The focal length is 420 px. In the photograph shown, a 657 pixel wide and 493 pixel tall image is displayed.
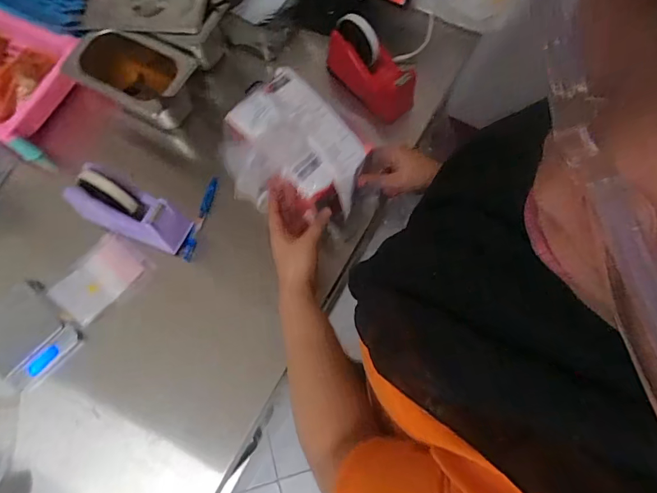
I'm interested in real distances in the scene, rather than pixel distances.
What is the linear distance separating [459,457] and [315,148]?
0.414 m

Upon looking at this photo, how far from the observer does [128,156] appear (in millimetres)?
774

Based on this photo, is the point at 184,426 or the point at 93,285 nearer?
the point at 93,285

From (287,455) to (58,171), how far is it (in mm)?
967

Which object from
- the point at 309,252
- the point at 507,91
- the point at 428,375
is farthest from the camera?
the point at 507,91

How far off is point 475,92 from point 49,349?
1.161 metres

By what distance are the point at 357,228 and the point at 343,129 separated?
0.484 ft

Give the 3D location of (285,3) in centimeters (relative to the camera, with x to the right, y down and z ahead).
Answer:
(-7.0, -39.5, 68.4)

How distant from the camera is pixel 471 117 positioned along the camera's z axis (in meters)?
1.252

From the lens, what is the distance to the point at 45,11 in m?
0.737

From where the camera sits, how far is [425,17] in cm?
76.3

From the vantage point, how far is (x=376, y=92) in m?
0.672

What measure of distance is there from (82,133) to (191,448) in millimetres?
552

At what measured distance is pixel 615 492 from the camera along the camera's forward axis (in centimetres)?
14.5

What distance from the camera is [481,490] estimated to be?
182mm

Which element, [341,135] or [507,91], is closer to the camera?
[341,135]

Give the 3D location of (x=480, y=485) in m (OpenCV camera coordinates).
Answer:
(0.066, 0.104, 0.183)

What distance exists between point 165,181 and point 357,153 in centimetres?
46.1

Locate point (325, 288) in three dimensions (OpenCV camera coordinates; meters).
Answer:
(-0.004, 0.073, 0.743)

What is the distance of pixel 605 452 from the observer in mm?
153

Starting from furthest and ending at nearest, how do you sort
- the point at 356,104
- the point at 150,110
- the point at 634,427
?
the point at 356,104 > the point at 150,110 > the point at 634,427

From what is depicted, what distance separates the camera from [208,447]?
2.302ft

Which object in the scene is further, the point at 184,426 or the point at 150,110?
the point at 184,426
